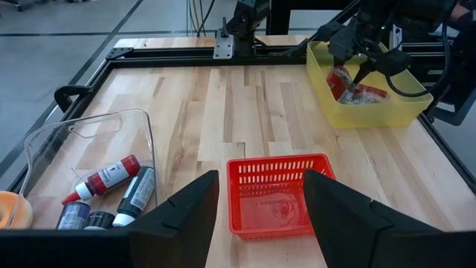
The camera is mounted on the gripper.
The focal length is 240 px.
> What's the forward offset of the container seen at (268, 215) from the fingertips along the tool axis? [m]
0.201 m
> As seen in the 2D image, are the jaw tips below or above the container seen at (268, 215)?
above
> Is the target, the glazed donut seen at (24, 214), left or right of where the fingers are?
left
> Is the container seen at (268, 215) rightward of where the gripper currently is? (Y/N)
Y
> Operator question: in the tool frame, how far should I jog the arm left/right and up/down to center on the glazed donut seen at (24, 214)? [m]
left by 0.320 m, then down by 0.167 m
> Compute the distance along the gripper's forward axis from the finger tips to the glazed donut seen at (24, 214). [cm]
18.5 cm
